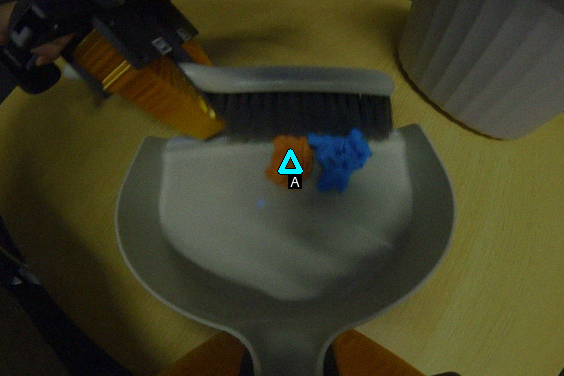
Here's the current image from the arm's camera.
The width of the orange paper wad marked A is 30 mm.
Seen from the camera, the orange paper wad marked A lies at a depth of 181 mm.
